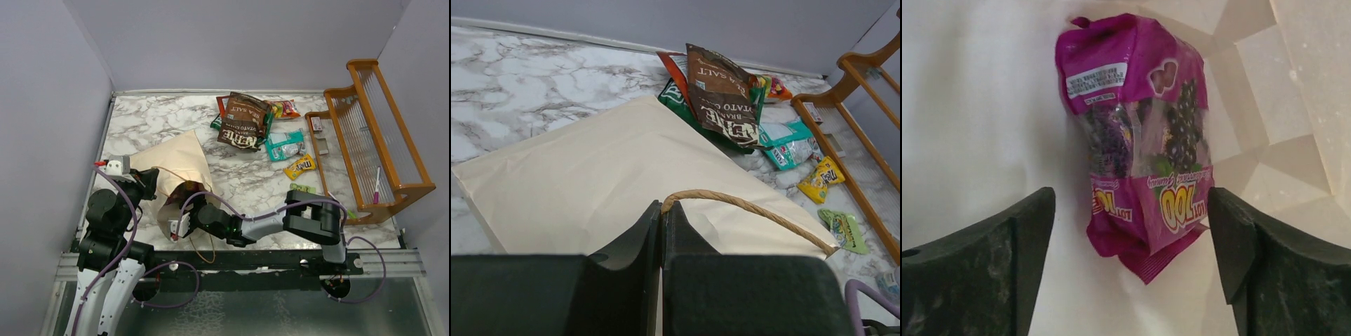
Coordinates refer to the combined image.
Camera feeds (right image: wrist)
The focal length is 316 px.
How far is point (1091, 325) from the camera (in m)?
0.220
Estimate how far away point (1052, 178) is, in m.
0.209
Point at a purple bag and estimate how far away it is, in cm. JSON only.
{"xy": [1137, 120], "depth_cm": 19.1}
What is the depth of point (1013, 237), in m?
0.099
